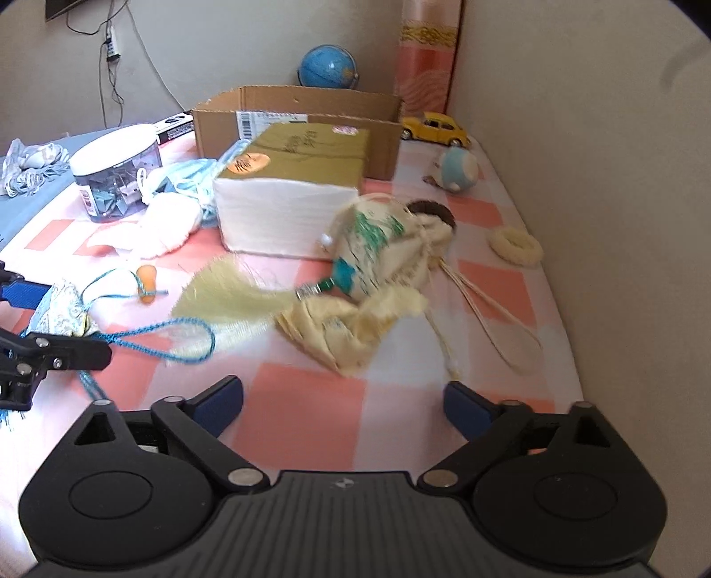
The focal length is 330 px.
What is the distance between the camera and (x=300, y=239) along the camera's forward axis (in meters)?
0.22

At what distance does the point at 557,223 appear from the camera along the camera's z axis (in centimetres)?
23.5

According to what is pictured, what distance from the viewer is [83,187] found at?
0.23 meters

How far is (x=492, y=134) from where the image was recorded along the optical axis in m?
0.41

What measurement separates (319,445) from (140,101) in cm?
175.8

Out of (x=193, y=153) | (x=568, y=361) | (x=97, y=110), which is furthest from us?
(x=97, y=110)

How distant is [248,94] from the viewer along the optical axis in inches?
15.17

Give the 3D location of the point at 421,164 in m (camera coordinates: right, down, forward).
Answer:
(0.092, -0.167, 0.367)

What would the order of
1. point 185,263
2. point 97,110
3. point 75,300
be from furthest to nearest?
point 97,110 → point 185,263 → point 75,300

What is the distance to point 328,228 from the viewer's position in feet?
0.69

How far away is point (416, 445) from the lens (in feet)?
0.47

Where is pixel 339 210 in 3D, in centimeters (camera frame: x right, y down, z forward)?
(-0.3, -5.7, 20.0)

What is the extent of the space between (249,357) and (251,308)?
0.103 ft

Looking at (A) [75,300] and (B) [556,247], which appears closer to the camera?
(A) [75,300]

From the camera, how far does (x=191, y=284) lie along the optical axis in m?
0.20

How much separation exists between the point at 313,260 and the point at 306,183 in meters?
0.06

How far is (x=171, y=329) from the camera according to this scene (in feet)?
0.59

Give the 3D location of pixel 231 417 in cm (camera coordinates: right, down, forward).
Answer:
(-4.6, 4.6, 12.4)

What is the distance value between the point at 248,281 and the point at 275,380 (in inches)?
3.06

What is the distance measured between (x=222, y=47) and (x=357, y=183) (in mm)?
1365

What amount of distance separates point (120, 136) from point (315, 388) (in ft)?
1.05

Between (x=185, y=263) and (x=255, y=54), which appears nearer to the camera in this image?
(x=185, y=263)

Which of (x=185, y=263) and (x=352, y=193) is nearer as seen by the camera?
(x=352, y=193)
